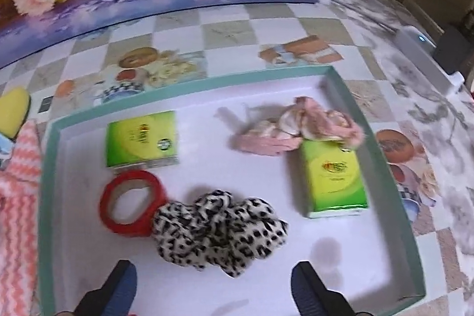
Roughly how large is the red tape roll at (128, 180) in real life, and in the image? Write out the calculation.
True size ≈ 5.6 cm
Edge pixels: (116, 233), (147, 171)
Size in pixels = √((147 − 116)² + (233 − 171)²) = 69 px
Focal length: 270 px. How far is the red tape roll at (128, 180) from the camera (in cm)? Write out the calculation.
Distance = focal length × true size / size in pixels = 270 × 5.6 / 69 = 21.9 cm
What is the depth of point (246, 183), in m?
0.22
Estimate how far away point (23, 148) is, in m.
0.25
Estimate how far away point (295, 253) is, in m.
0.20
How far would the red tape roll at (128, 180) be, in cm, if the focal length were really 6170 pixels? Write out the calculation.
Distance = focal length × true size / size in pixels = 6170 × 5.6 / 69 = 500.8 cm
